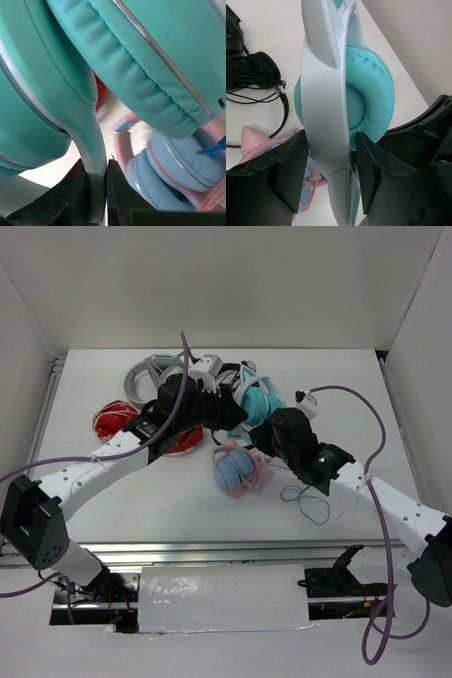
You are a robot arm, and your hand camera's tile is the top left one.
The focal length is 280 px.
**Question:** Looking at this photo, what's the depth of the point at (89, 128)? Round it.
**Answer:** 11 cm.

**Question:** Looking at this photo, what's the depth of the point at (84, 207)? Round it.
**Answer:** 11 cm.

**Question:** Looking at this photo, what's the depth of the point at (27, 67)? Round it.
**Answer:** 8 cm.

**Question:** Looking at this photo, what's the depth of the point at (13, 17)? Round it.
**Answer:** 8 cm.

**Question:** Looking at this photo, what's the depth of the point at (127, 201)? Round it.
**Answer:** 9 cm.

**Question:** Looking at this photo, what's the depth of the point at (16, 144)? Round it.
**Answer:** 9 cm.

